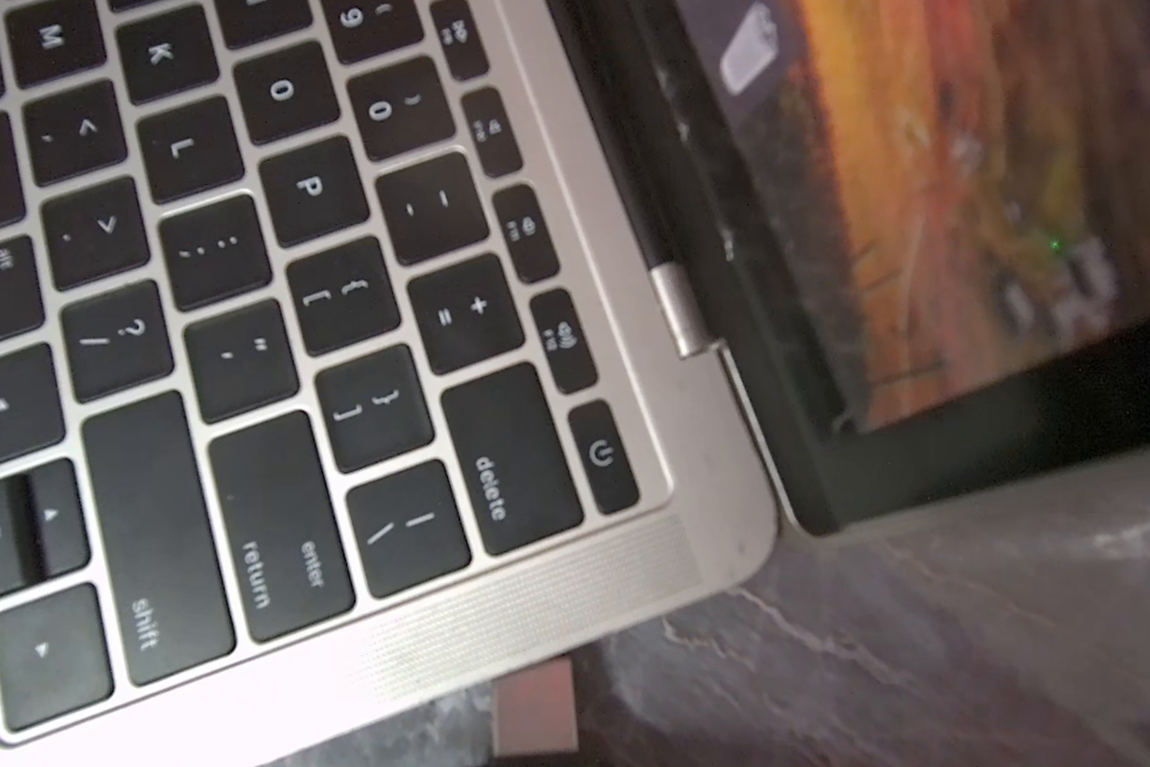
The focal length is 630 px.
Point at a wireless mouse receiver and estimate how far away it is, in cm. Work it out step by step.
Position in the image: (534, 717)
Edge pixels: (493, 710), (575, 704)
Span in the image = √((575 − 493)² + (710 − 704)²) = 82 px
Actual span ≈ 1.2 cm
Depth = focal length × actual span ÷ span in the image = 630 × 1.2 ÷ 82 = 9.2 cm
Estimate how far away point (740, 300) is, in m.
0.096
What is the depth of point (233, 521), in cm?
9.9
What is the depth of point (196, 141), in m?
0.110
